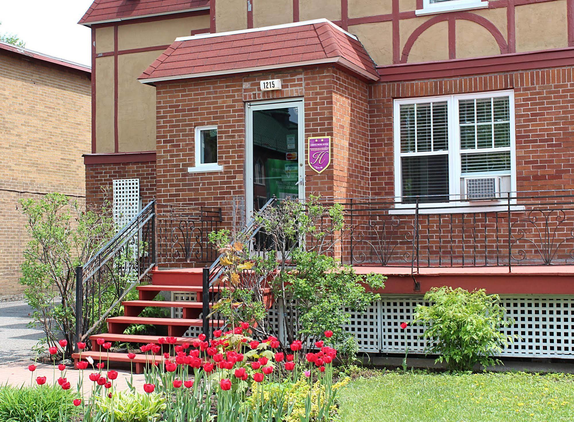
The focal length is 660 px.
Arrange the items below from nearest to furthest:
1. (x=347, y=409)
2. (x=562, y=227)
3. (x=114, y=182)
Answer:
(x=347, y=409)
(x=562, y=227)
(x=114, y=182)

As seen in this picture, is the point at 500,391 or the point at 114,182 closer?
the point at 500,391

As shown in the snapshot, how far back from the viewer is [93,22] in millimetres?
14742

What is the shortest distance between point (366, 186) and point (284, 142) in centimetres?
157

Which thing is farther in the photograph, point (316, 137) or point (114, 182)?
point (114, 182)

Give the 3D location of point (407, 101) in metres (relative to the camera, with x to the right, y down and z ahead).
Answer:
(1.96, -1.78, 10.72)

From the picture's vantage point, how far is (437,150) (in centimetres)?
1053

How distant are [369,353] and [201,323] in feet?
7.71

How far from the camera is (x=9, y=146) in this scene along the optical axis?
18.9 meters

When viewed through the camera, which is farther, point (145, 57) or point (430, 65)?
point (145, 57)

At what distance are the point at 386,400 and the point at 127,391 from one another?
8.74 ft

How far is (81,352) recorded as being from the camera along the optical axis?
8.05 meters

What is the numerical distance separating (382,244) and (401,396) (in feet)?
13.6

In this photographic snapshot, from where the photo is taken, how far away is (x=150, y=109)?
46.5ft

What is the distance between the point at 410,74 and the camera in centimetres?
1059

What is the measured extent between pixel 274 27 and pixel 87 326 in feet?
17.9

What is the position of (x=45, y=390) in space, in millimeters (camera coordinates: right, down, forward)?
(-2131, 1586, 5832)

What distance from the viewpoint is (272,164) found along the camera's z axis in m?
10.4

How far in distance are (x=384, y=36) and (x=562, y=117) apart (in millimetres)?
3061

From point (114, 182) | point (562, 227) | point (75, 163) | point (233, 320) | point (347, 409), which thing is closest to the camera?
point (347, 409)

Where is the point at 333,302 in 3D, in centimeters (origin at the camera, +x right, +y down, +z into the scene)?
(55, 108, 785)

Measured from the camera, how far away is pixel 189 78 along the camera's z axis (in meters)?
10.7

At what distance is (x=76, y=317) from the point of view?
8734mm
